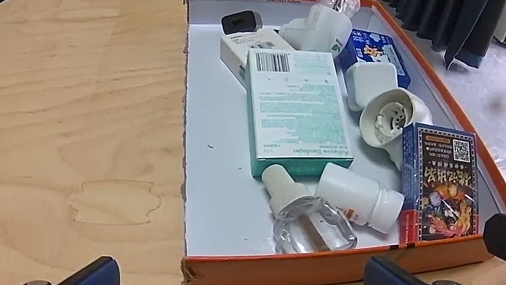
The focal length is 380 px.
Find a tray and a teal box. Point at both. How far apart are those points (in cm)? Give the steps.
Tray: at (229, 219), depth ~ 25.4 cm
Teal box: at (296, 118), depth ~ 26.8 cm
Gap across the image ~ 8.5 cm
Depth gap = 26.8 - 25.4 = 1.4 cm
Total distance = sqrt(gap across the image**2 + depth gap**2) = sqrt(8.5**2 + 1.4**2) = 8.6 cm
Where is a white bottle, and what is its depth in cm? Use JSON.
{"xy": [359, 196], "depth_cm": 23.8}
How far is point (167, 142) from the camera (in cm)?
29.8
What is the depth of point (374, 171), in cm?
29.1
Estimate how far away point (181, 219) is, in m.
0.25
